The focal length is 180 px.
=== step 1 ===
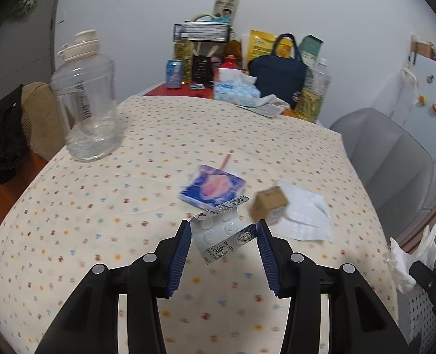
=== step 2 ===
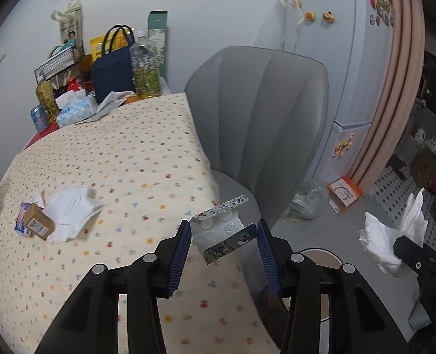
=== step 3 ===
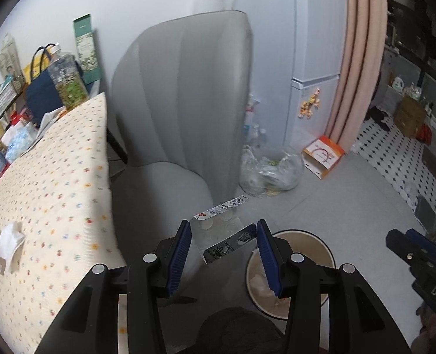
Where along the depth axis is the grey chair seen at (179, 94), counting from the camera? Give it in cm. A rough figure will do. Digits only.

43

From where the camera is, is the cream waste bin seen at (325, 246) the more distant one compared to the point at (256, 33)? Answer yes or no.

No.

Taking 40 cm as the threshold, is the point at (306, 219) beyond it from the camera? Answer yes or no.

Yes.

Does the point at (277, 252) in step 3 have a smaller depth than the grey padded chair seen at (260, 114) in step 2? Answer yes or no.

Yes.

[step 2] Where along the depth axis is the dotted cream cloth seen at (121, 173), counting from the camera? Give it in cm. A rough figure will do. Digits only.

25

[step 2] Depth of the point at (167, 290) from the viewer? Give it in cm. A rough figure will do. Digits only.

6

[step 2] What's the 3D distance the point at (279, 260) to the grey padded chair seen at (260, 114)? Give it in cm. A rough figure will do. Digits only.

48

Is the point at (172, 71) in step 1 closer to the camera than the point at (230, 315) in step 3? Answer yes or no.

No.

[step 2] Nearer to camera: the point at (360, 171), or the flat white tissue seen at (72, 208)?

flat white tissue seen at (72, 208)

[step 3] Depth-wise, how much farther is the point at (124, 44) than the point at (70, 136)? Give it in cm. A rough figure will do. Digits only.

34

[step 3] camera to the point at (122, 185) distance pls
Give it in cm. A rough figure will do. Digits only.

56

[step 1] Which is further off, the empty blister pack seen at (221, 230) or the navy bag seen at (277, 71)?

navy bag

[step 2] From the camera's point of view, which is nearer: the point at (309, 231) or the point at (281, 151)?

point at (281, 151)

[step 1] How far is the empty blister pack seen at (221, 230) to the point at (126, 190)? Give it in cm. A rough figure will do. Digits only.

17

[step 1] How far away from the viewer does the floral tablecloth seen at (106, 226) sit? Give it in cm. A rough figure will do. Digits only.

18

